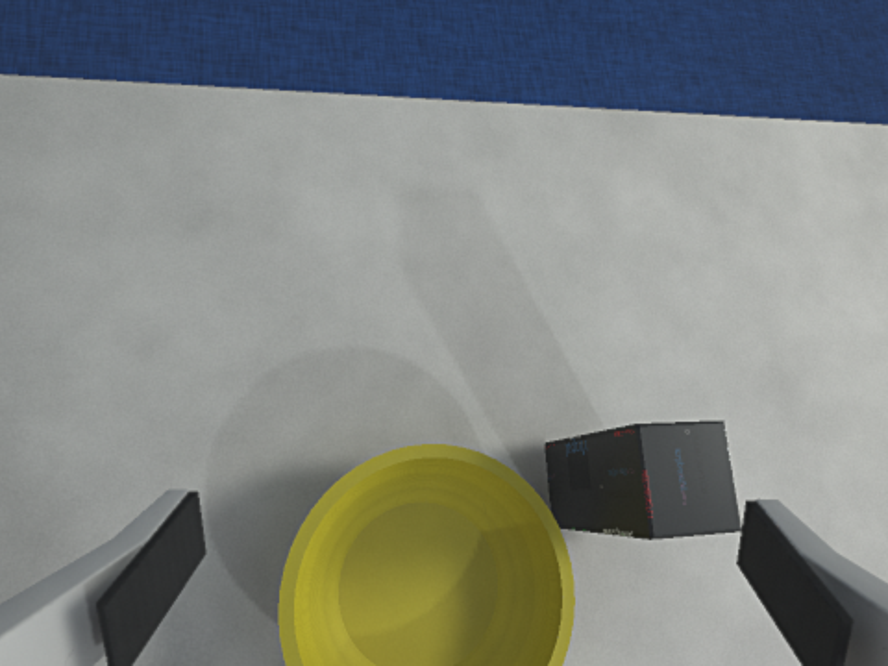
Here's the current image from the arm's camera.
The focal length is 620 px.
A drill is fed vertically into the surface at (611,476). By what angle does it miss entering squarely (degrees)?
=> 90 deg
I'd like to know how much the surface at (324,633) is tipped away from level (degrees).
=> 49 deg
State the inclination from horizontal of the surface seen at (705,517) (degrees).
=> 0 deg
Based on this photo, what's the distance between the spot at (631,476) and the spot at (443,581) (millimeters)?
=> 78 mm
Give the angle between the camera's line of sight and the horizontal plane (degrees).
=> 71 deg
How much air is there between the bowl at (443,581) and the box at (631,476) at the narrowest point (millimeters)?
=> 7 mm
